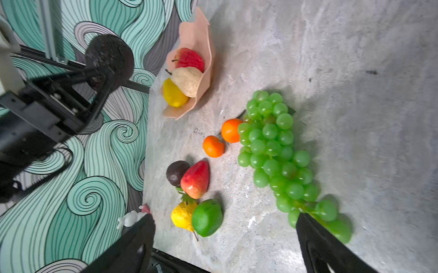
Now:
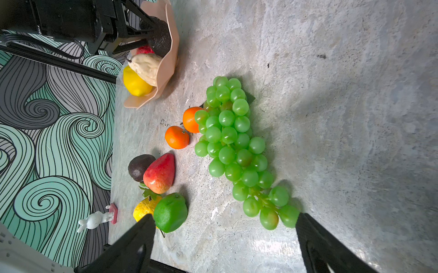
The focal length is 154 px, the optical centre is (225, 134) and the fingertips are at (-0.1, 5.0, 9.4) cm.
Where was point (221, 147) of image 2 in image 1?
[265, 159]
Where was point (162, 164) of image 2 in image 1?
[199, 170]
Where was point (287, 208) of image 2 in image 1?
[335, 223]
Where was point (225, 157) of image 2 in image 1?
[270, 169]
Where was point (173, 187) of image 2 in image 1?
[208, 193]
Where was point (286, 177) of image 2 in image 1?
[333, 192]
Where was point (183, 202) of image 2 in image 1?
[219, 209]
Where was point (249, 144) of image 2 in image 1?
[294, 157]
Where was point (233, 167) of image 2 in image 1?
[277, 179]
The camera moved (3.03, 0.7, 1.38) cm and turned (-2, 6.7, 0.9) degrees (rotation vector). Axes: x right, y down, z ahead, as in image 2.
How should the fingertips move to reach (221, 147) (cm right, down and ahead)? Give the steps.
In image 1: (265, 159)
Lens distortion: small
Without the rotation = (265, 159) rotated by (2, -6.7, -0.9) degrees = (246, 153)
Parallax in x = 246 − 221 = 25 px
Pixels from centre = 246 − 225 = 21 px
Depth = (focal length × move right − pixels from centre × move ahead) ÷ parallax = (154 × 3.03 − 21 × 1.38) ÷ 25 = (466.62 − 28.98) ÷ 25 = 437.64 ÷ 25 = 17.5 cm
Right of the camera = (x − centre x) × depth ÷ focal length = (221 − 225) × 17.5 ÷ 154 = -0.5 cm
Down from the camera = (y − centre y) × depth ÷ focal length = (147 − 134) × 17.5 ÷ 154 = 1.5 cm
Offset = (right, down, depth) − fingertips = (-0.5, 1.5, 17.5) − (-0.1, 5.0, 9.4) = (-0.4, -3.5, 8.1) cm
Between the fingers? no
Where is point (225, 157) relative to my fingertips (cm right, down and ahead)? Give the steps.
In image 1: (270, 169)
Lens distortion: small
Without the rotation = (270, 169) rotated by (2, -6.7, -0.9) degrees = (251, 162)
Parallax in x = 251 − 225 = 26 px
Pixels from centre = 251 − 225 = 26 px
Depth = (focal length × move right − pixels from centre × move ahead) ÷ parallax = (154 × 3.03 − 26 × 1.38) ÷ 26 = (466.62 − 35.88) ÷ 26 = 430.74 ÷ 26 = 16.6 cm
Right of the camera = (x − centre x) × depth ÷ focal length = (225 − 225) × 16.6 ÷ 154 = 0.0 cm
Down from the camera = (y − centre y) × depth ÷ focal length = (157 − 134) × 16.6 ÷ 154 = 2.5 cm
Offset = (right, down, depth) − fingertips = (0.0, 2.5, 16.6) − (-0.1, 5.0, 9.4) = (0.1, -2.5, 7.2) cm
Between the fingers? no
